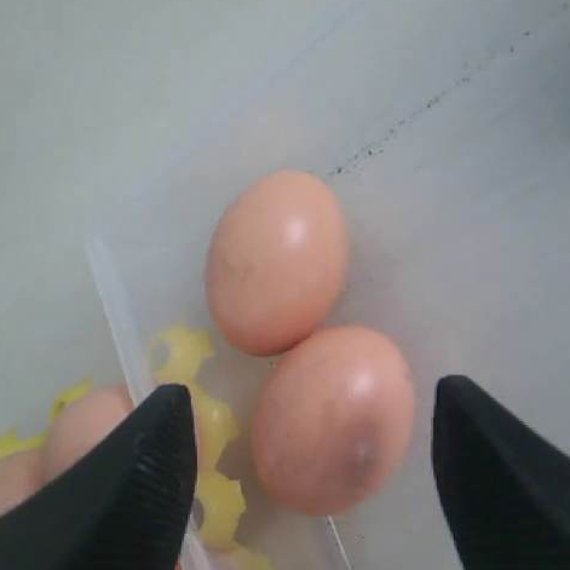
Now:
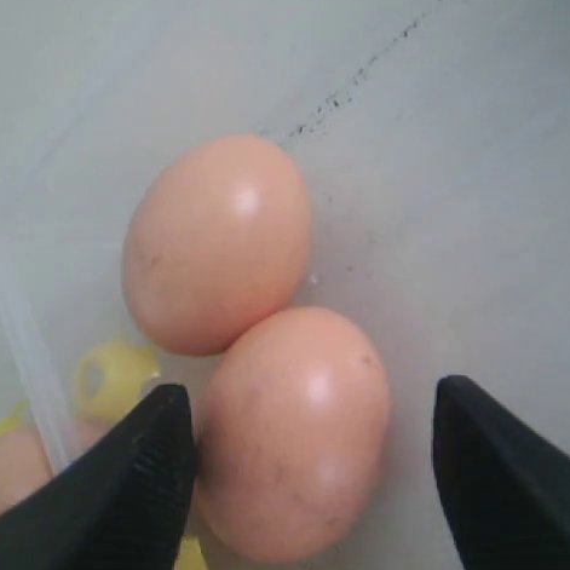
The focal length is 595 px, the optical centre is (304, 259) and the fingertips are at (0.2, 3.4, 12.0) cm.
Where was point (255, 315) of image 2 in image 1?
[308, 323]
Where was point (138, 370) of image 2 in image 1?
[196, 353]
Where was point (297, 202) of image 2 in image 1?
[338, 228]
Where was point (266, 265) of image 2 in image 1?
[316, 281]
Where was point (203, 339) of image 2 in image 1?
[268, 342]
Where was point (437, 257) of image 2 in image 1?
[444, 276]
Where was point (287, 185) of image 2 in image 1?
[332, 214]
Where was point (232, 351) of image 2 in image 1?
[292, 355]
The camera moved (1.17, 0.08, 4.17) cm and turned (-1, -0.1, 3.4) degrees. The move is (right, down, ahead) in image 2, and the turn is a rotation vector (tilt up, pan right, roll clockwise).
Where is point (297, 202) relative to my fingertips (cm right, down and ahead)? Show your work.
Same point in image 1: (338, 228)
Lens distortion: small
Corrected for the turn = (338, 228) rotated by (1, 0.1, -3.4) degrees = (337, 216)
Parallax in x = 337 - 297 = 40 px
Pixels from centre = 337 - 304 = 33 px
Depth = (focal length * move right - pixels from centre * move ahead) / parallax = (595 * 1.17 - 33 * 4.17) / 40 = (696.15 - 137.61) / 40 = 558.54 / 40 = 14.0 cm
Right of the camera = (x - centre x) * depth / focal length = (297 - 304) * 14.0 / 595 = -0.2 cm
Down from the camera = (y - centre y) * depth / focal length = (202 - 259) * 14.0 / 595 = -1.3 cm
Offset = (right, down, depth) - fingertips = (-0.2, -1.3, 14.0) - (0.2, 3.4, 12.0) = (-0.4, -4.7, 2.0) cm
Between the fingers? no
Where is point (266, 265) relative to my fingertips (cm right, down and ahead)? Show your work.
Same point in image 1: (316, 281)
Lens distortion: small
Corrected for the turn = (316, 281) rotated by (1, 0.1, -3.4) degrees = (318, 270)
Parallax in x = 318 - 266 = 52 px
Pixels from centre = 318 - 304 = 14 px
Depth = (focal length * move right - pixels from centre * move ahead) / parallax = (595 * 1.17 - 14 * 4.17) / 52 = (696.15 - 58.38) / 52 = 637.77 / 52 = 12.3 cm
Right of the camera = (x - centre x) * depth / focal length = (266 - 304) * 12.3 / 595 = -0.8 cm
Down from the camera = (y - centre y) * depth / focal length = (265 - 259) * 12.3 / 595 = 0.1 cm
Offset = (right, down, depth) - fingertips = (-0.8, 0.1, 12.3) - (0.2, 3.4, 12.0) = (-1.0, -3.3, 0.3) cm
Between the fingers? no
